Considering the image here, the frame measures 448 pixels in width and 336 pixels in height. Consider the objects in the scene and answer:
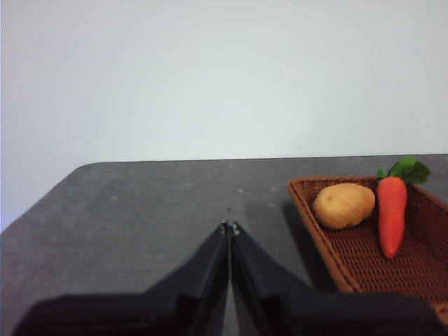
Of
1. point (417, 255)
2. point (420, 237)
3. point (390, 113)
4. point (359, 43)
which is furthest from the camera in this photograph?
point (390, 113)

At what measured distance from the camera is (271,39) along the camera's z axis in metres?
0.701

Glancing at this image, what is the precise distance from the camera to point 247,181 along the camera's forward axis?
0.658 meters

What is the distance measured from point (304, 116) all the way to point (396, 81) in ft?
0.746

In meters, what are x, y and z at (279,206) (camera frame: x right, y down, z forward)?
(0.087, 0.065, 0.549)

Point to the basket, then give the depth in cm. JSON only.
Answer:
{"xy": [364, 251], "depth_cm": 40.4}

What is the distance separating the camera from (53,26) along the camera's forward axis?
26.26 inches

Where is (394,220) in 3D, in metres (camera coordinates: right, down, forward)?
(0.213, 0.067, 0.412)

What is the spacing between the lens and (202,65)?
710 mm

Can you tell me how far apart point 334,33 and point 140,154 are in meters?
0.524

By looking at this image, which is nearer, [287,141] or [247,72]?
[247,72]

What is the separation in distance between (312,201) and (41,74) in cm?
63.0

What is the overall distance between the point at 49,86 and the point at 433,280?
778mm

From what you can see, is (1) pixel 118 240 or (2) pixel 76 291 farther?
(1) pixel 118 240

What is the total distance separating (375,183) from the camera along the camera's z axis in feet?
1.624

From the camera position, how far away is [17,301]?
0.337 m

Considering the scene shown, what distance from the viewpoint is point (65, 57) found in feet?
2.258

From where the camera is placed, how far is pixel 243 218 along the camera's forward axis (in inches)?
20.03
